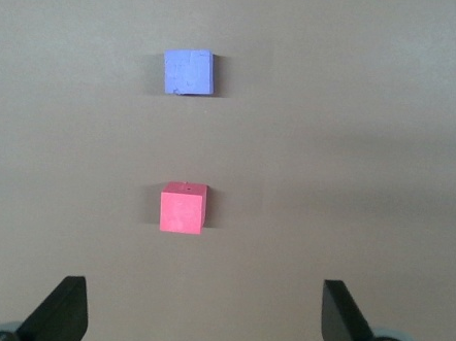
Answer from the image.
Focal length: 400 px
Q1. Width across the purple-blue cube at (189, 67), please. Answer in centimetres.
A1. 6.3 centimetres

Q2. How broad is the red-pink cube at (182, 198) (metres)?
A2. 0.063 metres

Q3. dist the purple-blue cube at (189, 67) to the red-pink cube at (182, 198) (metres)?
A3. 0.185 metres

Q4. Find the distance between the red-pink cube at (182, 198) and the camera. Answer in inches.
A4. 22.6 inches

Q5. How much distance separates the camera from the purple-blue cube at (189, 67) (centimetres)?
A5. 54.2 centimetres

